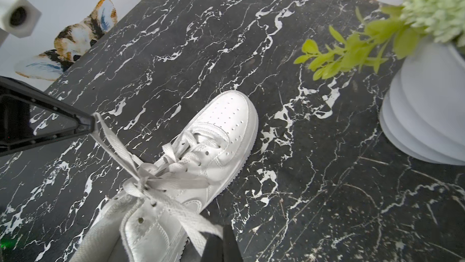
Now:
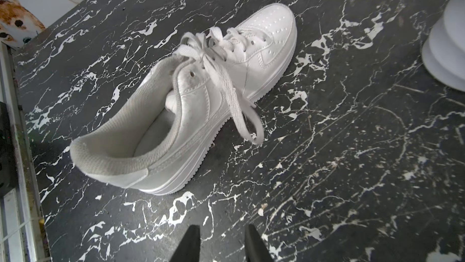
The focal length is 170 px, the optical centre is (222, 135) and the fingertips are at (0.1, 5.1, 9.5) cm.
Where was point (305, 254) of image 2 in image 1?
out of view
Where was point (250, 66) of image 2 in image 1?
[208, 174]
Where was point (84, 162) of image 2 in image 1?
out of view
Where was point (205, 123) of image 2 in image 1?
[167, 251]
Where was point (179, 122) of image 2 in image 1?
out of view
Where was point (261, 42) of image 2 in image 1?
[216, 150]
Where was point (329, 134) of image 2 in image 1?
[303, 220]
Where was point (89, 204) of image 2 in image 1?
out of view
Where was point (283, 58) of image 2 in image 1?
[246, 145]
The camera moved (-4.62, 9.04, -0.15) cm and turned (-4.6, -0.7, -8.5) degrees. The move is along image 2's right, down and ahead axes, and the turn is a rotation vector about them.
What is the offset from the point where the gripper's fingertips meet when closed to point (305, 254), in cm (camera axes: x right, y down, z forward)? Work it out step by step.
In image 1: out of view, so can't triangulate
Depth by eye ~ 17.2 cm
Right of the camera ~ 8.5 cm
Down from the camera ~ 11.2 cm
Offset = (right, down, depth) - fingertips = (8.5, 11.2, 17.2) - (0.1, 5.1, 9.5) = (8.4, 6.1, 7.7) cm
Between the fingers? no
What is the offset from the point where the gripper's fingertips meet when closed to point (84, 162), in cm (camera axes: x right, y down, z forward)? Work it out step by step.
In image 1: out of view, so can't triangulate
Depth by eye ~ 12.5 cm
Right of the camera ~ -10.2 cm
Down from the camera ~ 1.8 cm
Offset = (right, down, depth) - fingertips = (-10.2, 1.8, 12.5) - (0.1, 5.1, 9.5) = (-10.3, -3.3, 3.0) cm
Between the fingers? no
